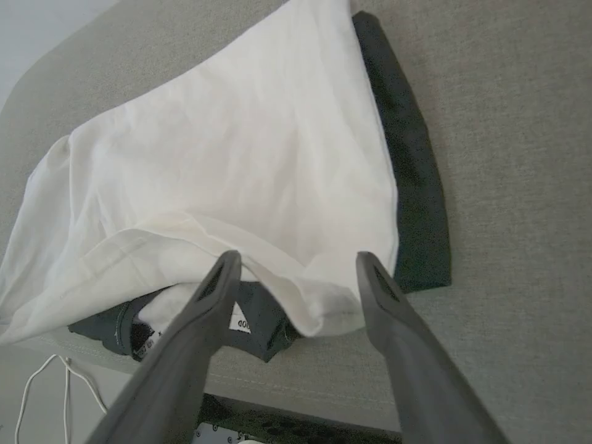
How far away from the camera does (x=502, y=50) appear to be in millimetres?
154

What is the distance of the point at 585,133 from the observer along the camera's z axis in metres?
0.13

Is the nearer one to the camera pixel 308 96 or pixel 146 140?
pixel 308 96

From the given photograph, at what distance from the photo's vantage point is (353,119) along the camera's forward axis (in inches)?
5.97

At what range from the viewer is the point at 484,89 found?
15.4 centimetres

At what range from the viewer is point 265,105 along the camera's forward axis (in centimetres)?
19.3

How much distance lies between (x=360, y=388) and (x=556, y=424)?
8.4cm

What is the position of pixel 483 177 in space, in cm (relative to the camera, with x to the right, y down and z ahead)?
(9.1, -2.1, 14.7)

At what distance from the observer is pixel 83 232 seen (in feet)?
0.79

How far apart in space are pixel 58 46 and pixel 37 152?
0.27m

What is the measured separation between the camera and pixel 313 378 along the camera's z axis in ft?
0.57

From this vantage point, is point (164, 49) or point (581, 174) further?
point (164, 49)

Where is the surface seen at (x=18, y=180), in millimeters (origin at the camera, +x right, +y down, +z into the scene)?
(-351, -53, 376)

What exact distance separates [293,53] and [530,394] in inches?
8.31

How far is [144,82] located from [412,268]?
0.29 m

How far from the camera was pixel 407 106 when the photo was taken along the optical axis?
0.15 m

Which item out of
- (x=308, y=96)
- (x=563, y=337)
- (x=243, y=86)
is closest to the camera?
(x=563, y=337)
